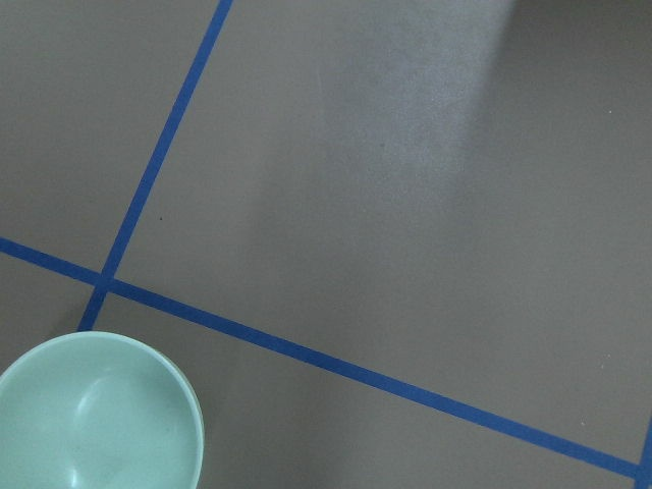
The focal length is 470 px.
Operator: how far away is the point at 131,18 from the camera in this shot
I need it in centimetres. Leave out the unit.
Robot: 36.8
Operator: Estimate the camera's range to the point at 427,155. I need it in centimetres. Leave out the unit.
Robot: 35.2
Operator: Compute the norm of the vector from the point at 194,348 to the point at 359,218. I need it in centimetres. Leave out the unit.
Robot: 15.1
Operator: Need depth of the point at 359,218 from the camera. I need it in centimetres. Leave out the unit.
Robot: 34.6
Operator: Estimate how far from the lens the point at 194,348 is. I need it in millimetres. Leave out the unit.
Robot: 333
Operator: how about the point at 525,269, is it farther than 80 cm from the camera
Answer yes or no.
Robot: No
